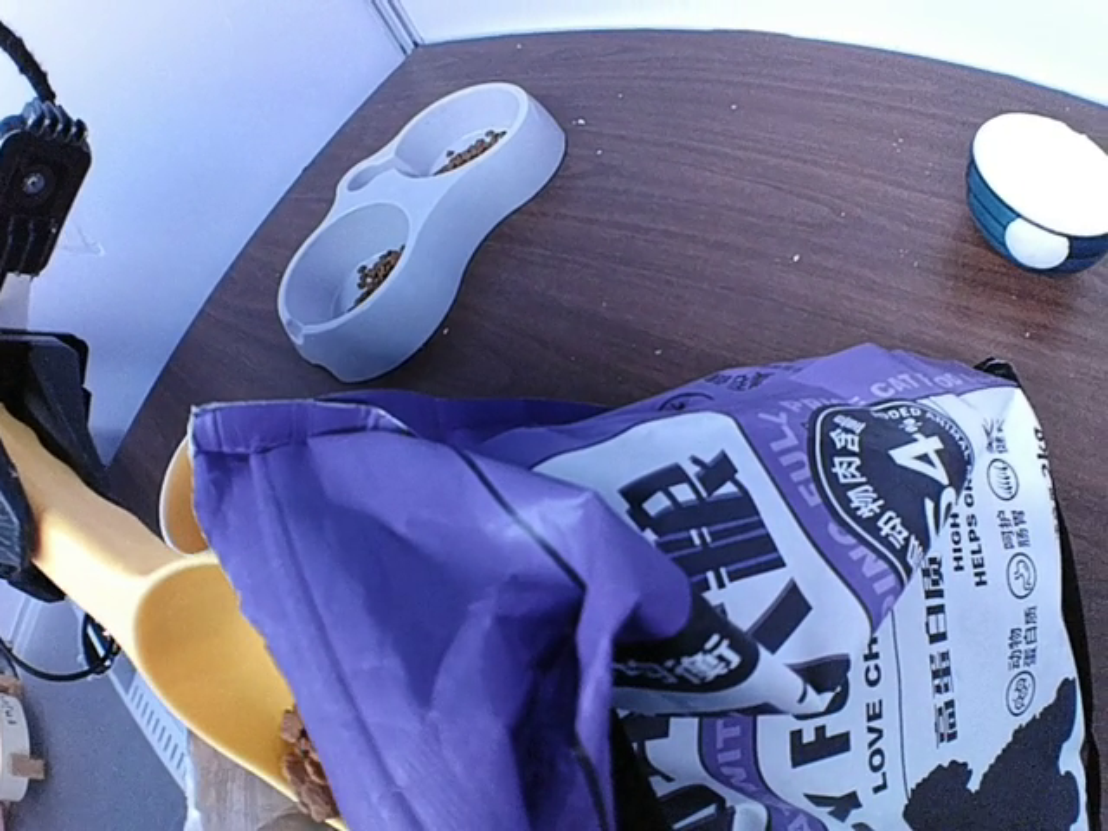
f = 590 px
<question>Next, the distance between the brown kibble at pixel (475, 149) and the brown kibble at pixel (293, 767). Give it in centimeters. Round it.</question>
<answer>About 51 cm.</answer>
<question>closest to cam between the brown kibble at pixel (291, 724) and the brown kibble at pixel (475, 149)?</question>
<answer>The brown kibble at pixel (291, 724).</answer>
